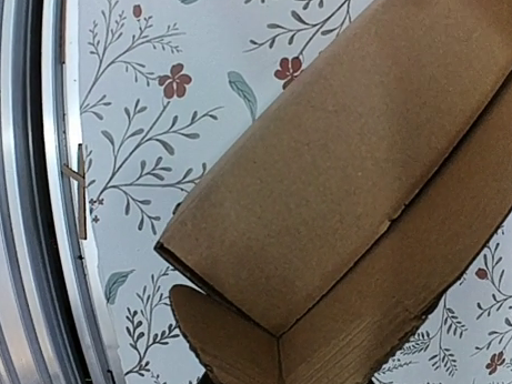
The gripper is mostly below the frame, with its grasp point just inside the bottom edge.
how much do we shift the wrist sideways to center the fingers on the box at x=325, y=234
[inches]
0.5in to the right
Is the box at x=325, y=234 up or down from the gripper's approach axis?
up
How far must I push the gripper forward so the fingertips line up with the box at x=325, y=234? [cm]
2.7cm
